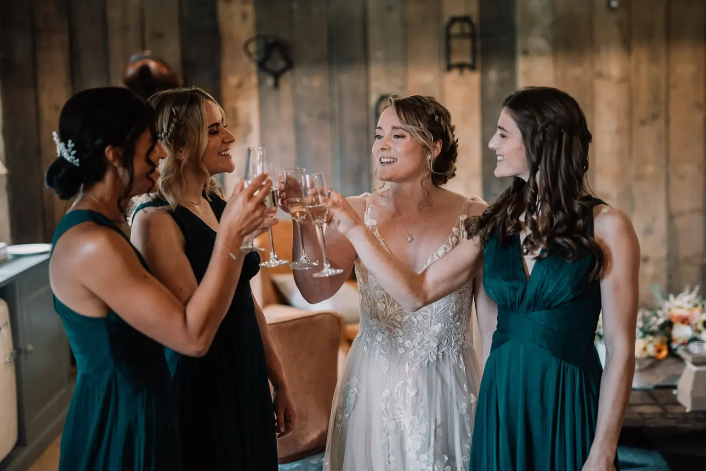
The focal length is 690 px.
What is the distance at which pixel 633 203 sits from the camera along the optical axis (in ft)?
14.6

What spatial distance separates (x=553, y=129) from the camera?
5.11 ft

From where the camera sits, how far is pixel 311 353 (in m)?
3.15

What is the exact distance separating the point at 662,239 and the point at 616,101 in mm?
950

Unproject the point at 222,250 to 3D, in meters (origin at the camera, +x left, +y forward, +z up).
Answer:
(0.26, 1.38, -0.03)

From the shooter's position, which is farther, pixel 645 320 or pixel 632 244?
pixel 645 320

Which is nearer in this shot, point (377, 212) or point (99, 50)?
point (377, 212)

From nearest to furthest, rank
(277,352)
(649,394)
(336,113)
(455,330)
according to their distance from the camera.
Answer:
1. (455,330)
2. (277,352)
3. (649,394)
4. (336,113)

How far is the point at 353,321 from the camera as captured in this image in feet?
12.0

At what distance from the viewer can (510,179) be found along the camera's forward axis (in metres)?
4.52

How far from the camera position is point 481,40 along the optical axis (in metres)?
4.36

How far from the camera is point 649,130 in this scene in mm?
4398

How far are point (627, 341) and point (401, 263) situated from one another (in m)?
0.56

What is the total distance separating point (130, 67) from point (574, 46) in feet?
8.96

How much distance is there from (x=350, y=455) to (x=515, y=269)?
79 centimetres

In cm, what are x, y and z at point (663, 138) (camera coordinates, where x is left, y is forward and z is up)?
(-199, 439, 62)

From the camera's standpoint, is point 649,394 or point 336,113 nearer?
point 649,394

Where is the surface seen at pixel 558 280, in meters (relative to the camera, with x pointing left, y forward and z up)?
(-0.46, 1.55, -0.10)

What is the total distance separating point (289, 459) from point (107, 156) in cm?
212

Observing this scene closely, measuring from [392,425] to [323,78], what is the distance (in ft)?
9.56

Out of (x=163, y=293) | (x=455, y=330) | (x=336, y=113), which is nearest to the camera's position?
(x=163, y=293)

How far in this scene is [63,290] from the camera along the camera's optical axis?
1319mm

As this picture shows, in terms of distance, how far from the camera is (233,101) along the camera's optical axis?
4.40 meters
